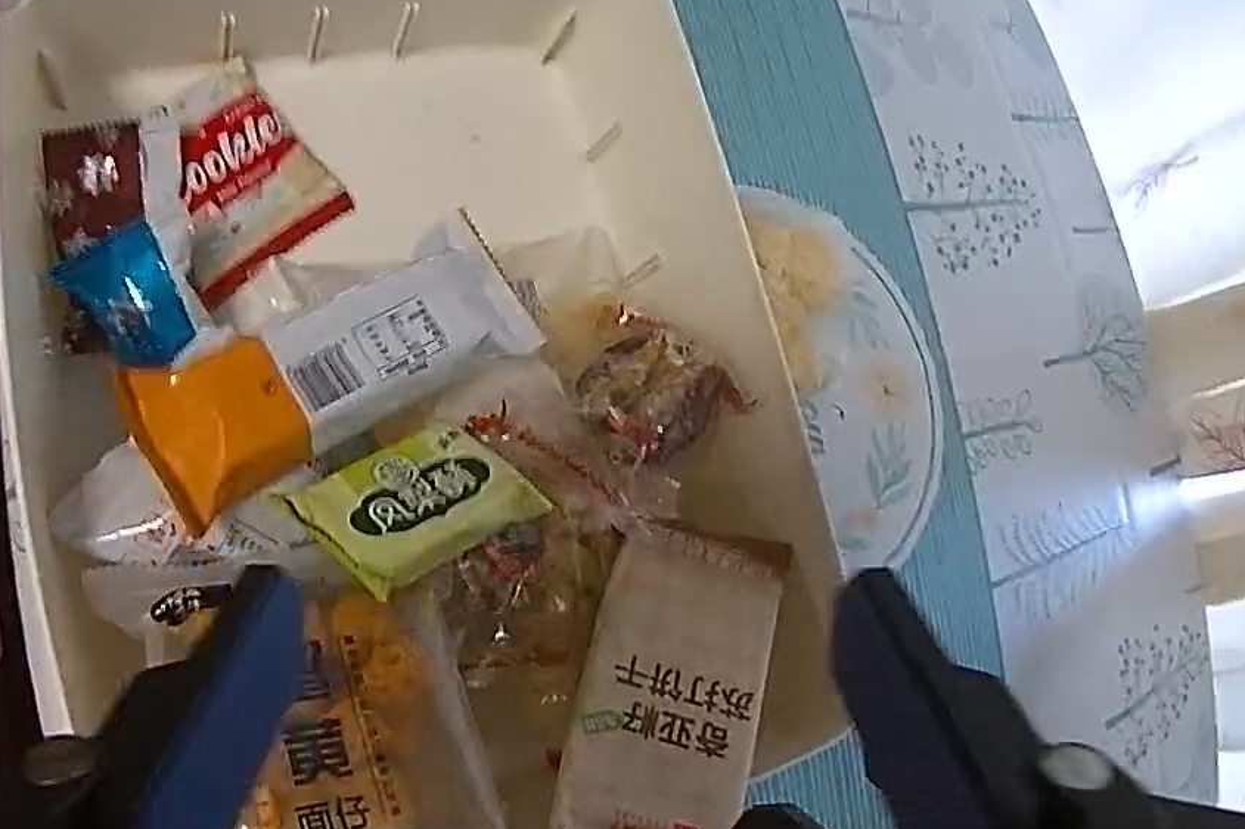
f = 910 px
### From the camera, which is not to the right of the other, the tan packet located at column 676, row 694 or the green packet located at column 425, row 509?
the green packet

### Which edge of the photo, right or left, is the green packet located at column 425, row 509 nearer to?
left

